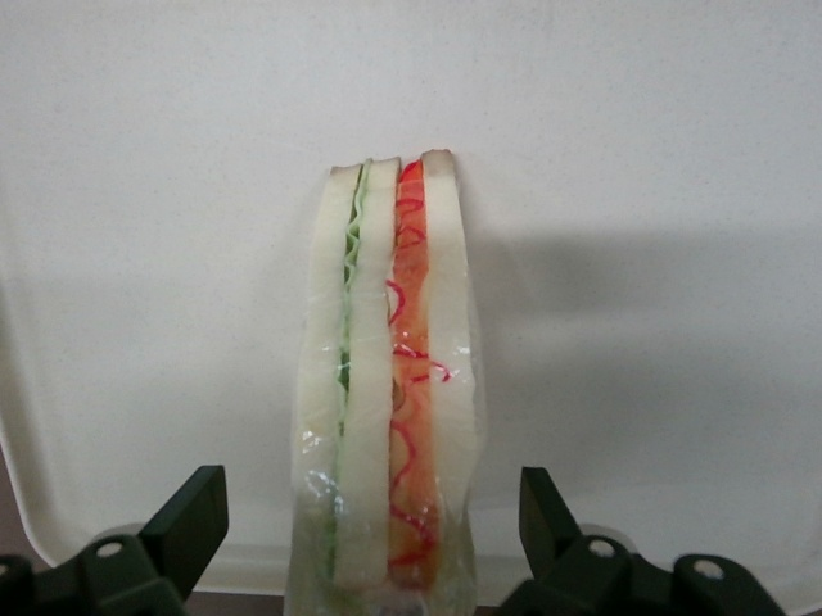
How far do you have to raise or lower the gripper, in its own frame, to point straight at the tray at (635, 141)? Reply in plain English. It's 111 mm up.
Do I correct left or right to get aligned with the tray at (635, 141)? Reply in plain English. That's right.
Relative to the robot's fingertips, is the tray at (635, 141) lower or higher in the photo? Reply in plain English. In the photo, the tray at (635, 141) appears higher than the robot's fingertips.
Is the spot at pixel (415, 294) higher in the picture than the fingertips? Yes.
